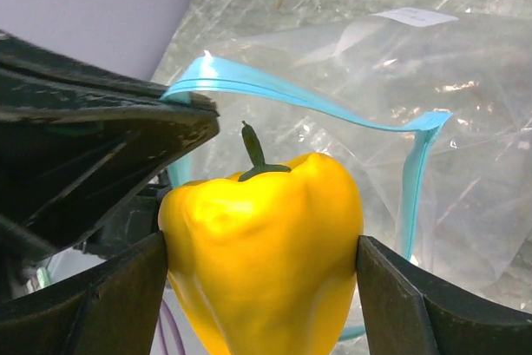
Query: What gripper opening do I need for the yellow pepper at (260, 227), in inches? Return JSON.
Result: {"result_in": 3}
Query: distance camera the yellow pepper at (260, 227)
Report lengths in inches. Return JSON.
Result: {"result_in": 4}
